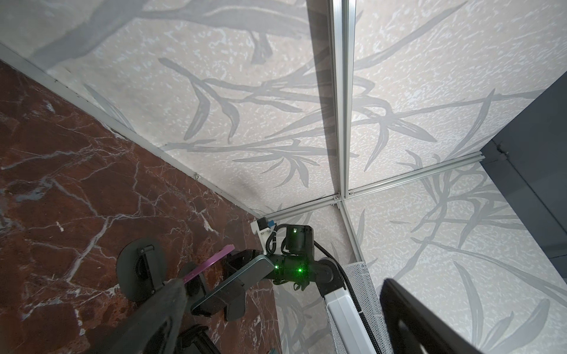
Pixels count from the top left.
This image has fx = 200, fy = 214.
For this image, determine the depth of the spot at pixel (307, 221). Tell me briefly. Estimated at 92.1 cm.
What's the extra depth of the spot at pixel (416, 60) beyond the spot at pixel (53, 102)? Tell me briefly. 13.1 cm.
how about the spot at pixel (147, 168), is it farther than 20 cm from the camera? yes
